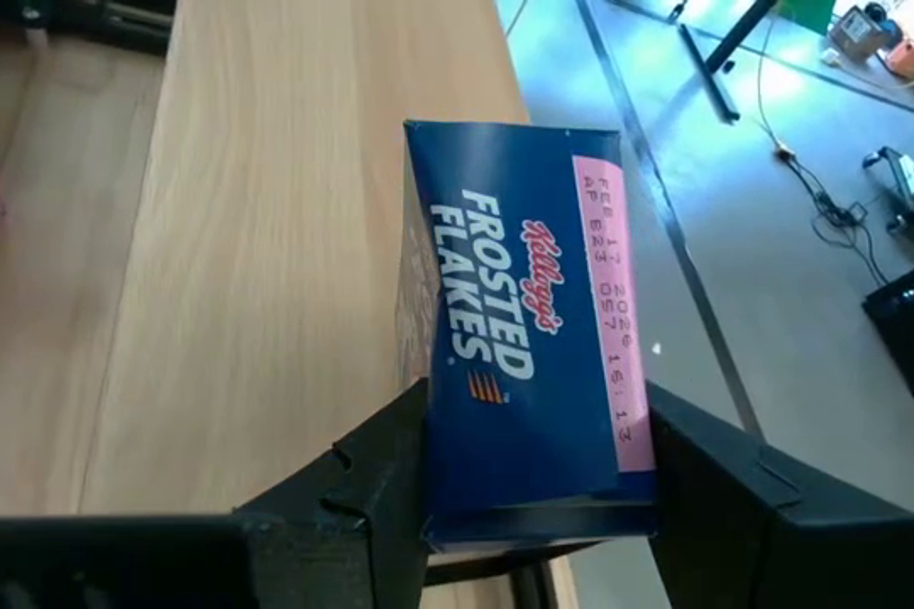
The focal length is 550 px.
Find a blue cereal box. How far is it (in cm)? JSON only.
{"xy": [515, 301], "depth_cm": 8.7}
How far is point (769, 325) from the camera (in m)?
2.04
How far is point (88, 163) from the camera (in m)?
0.37
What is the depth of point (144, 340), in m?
0.19
